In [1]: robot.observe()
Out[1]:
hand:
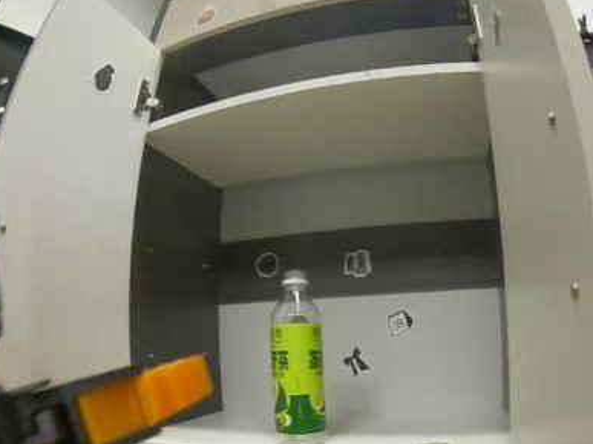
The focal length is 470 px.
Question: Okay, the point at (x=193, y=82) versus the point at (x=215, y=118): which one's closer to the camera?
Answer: point at (x=215, y=118)

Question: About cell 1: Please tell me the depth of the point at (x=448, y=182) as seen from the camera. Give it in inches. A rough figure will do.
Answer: 27

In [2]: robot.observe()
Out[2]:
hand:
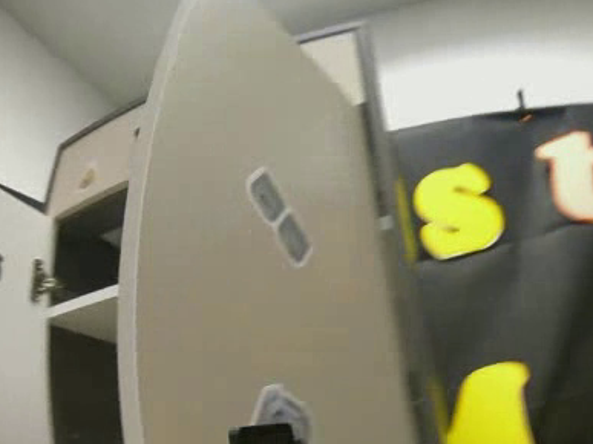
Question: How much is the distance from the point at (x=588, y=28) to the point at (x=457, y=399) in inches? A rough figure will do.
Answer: 48

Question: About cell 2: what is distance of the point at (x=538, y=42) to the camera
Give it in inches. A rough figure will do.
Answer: 40

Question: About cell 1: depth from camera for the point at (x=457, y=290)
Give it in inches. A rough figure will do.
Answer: 25

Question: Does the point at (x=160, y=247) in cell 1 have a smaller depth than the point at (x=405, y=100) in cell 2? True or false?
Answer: true

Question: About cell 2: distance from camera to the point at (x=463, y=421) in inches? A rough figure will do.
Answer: 27

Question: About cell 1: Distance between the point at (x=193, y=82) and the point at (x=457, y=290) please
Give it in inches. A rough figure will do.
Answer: 23

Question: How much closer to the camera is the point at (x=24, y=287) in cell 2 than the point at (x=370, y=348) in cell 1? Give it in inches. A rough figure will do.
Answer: 6

